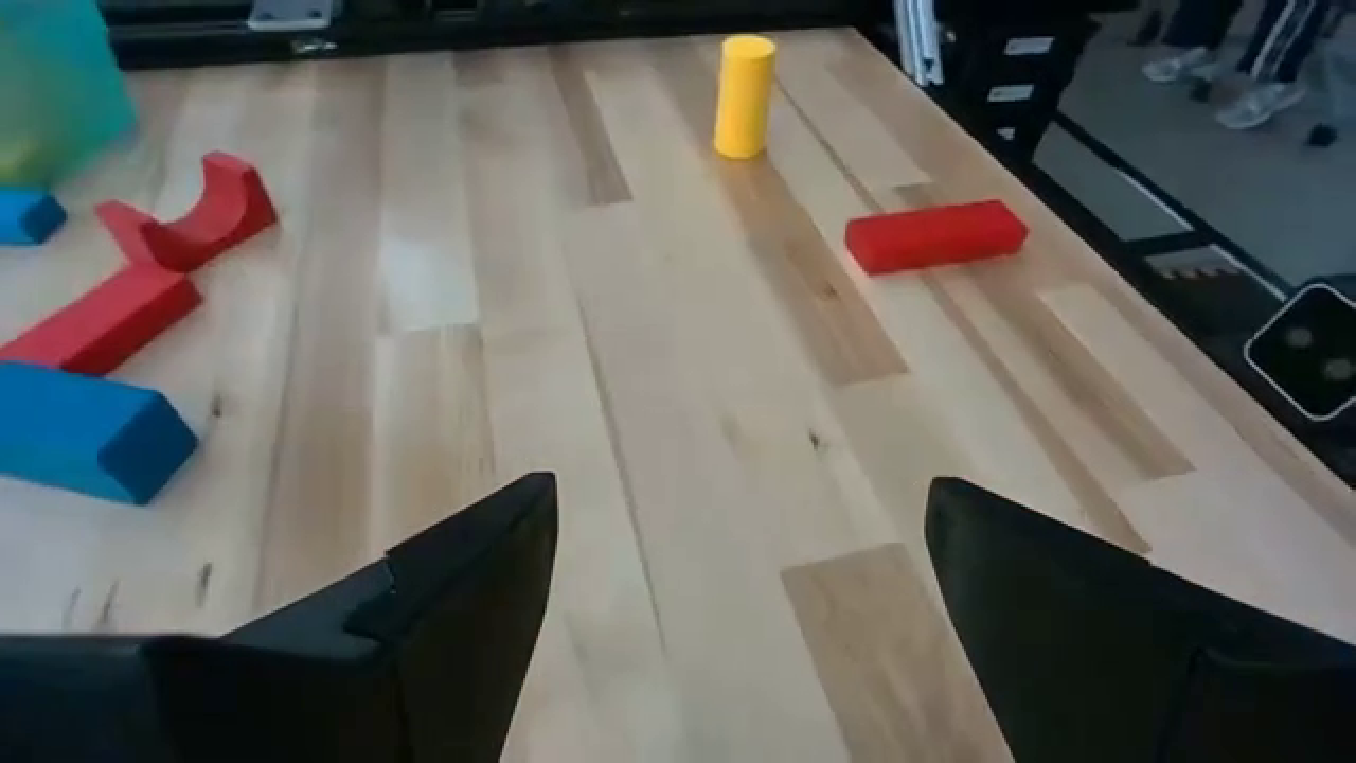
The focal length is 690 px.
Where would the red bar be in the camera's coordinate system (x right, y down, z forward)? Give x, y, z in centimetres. 12.8, -7.7, 34.6
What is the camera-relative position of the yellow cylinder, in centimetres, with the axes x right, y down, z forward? 3.3, -16.2, 38.0
